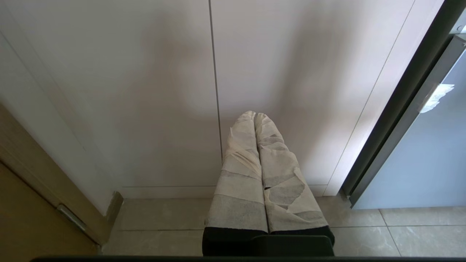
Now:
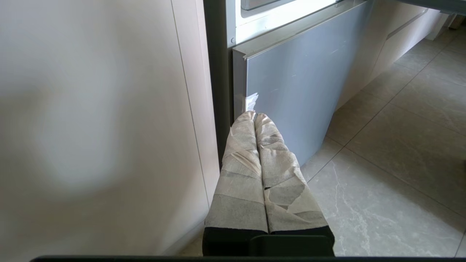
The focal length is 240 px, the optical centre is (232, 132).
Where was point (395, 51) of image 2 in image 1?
out of view
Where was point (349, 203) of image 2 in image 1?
[433, 231]
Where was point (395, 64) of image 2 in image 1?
out of view
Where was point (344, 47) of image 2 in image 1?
out of view
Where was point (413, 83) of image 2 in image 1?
out of view
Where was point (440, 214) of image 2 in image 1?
out of view
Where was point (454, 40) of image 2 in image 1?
out of view
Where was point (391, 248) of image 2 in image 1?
out of view
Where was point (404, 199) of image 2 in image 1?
out of view
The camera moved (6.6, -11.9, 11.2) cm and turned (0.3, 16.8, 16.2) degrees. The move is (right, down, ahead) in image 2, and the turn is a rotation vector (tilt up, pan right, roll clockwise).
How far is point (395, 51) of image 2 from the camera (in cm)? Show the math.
Same point in image 1: out of view, so can't triangulate
Depth ~ 170.1 cm
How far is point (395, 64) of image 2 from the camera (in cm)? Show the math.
Same point in image 1: out of view, so can't triangulate
Depth ~ 197.7 cm
